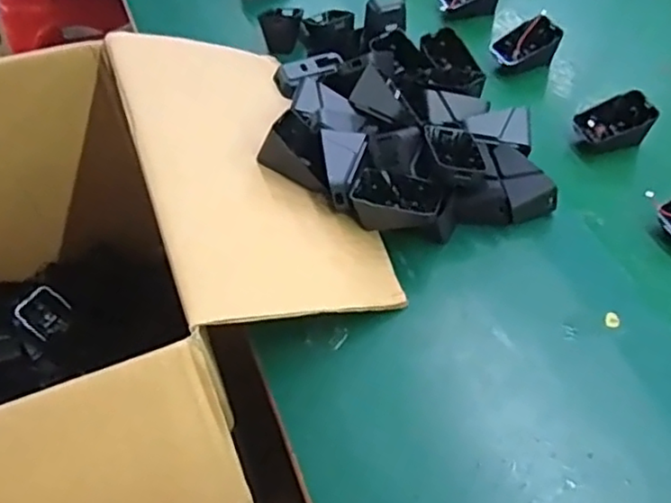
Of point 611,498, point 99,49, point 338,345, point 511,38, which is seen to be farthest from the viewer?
point 511,38

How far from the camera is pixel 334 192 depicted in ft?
1.633

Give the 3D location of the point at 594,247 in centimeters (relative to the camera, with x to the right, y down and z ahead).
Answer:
(22.0, -0.4, 52.5)

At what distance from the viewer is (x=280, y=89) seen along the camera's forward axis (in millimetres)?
625

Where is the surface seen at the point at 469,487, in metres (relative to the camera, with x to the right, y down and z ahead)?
(0.091, 0.158, 0.417)

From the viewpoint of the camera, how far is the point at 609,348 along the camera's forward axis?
1.503 ft

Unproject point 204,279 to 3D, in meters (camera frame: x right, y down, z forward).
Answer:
(-0.091, 0.020, 0.442)

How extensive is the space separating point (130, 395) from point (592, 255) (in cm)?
37.3

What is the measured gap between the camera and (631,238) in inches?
21.02

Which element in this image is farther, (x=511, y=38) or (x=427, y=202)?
(x=511, y=38)

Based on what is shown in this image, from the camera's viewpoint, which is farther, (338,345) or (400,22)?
(400,22)

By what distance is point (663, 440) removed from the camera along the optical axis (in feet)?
1.372

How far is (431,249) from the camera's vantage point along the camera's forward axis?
1.737 feet

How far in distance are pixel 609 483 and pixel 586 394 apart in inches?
2.43

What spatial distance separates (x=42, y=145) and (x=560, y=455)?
1.825 feet

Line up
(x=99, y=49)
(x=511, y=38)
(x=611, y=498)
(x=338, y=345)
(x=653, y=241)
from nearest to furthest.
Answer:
(x=611, y=498) < (x=338, y=345) < (x=653, y=241) < (x=99, y=49) < (x=511, y=38)

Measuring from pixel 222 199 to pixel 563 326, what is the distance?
28.1 centimetres

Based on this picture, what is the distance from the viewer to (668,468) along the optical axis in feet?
1.338

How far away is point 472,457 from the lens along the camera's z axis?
0.429 m

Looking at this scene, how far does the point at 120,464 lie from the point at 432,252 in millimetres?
286

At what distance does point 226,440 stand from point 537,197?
1.015ft

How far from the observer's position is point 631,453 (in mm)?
413
